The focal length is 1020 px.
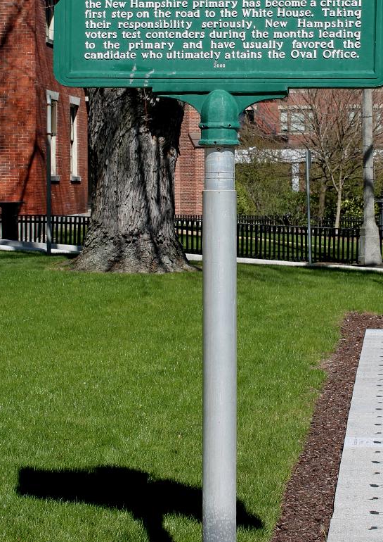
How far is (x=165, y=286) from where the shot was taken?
15404mm

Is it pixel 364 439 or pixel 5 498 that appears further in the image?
pixel 364 439

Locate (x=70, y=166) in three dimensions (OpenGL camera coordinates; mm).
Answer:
(-3785, 3270, -31852)

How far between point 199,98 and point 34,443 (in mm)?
3594

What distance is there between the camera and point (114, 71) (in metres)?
4.66

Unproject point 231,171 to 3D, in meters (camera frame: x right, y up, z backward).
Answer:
(0.17, 0.43, -4.42)

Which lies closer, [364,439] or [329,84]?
[329,84]

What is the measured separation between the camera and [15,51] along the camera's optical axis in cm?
2838

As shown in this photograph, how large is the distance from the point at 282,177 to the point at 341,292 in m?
19.3

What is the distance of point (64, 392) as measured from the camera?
893 centimetres

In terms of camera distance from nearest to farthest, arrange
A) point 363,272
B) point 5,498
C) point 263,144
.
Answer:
point 5,498 → point 363,272 → point 263,144

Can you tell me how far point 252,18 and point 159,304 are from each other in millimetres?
9334

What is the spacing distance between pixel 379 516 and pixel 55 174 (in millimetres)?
25000

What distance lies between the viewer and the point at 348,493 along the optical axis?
6.43 meters

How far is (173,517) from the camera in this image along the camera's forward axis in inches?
232

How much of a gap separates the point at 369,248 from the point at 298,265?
1935 mm

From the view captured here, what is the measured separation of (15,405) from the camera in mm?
8399

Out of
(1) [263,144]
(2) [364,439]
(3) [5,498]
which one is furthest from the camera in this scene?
(1) [263,144]

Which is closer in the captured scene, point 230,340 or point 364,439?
point 230,340

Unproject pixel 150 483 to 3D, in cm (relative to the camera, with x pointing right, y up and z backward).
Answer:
(-26, -135, -654)

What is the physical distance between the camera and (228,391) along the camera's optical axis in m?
4.37

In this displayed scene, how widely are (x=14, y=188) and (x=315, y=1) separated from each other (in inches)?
973

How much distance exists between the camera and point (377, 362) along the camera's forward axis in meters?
11.0
